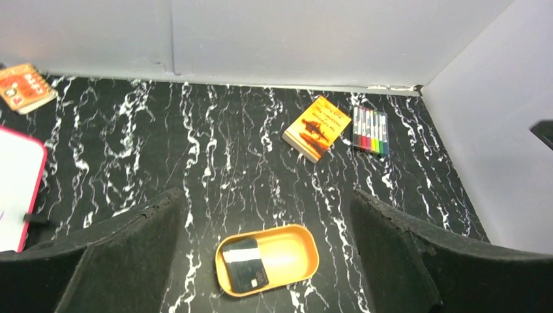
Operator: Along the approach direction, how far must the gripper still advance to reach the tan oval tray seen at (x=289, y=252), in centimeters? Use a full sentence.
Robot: The remaining forward travel before the fingers are even with the tan oval tray seen at (x=289, y=252) is 13.3 cm.
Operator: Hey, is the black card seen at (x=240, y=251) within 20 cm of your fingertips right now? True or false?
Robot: False.
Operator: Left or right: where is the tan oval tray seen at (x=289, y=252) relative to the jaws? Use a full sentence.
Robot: With the gripper as reference, the tan oval tray seen at (x=289, y=252) sits to the right.
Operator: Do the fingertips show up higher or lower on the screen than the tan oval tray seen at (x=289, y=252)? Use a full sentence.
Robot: The fingertips are higher in the photo.
